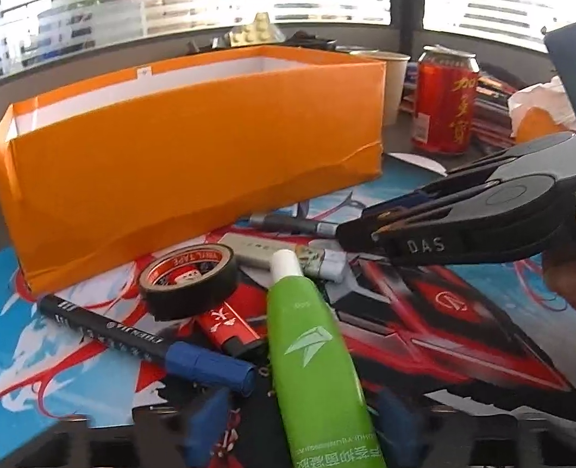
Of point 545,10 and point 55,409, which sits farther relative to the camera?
point 545,10

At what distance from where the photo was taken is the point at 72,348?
19.1 cm

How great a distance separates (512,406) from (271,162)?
0.21 meters

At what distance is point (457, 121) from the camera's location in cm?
38.7

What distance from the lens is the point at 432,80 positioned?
37.6 centimetres

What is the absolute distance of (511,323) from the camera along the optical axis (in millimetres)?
195

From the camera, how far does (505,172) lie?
0.18m

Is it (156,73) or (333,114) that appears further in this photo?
(156,73)

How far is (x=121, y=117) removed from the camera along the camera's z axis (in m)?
0.21

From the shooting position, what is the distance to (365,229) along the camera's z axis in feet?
0.75

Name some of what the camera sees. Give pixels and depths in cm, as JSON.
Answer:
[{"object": "green tube", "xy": [314, 353], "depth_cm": 14.7}, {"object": "red lighter", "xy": [229, 326], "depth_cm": 18.6}, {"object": "blue-capped marker", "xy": [142, 345], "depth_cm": 17.9}]

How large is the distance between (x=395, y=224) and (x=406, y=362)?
6.5 cm

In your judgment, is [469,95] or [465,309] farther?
[469,95]

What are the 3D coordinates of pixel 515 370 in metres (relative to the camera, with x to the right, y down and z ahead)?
(0.111, 0.064, 0.167)

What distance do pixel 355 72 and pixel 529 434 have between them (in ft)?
0.90

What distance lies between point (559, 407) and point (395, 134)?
38.7 cm

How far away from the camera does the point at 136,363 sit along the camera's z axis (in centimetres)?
18.3

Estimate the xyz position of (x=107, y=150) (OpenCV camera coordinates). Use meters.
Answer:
(-0.104, -0.051, 0.216)
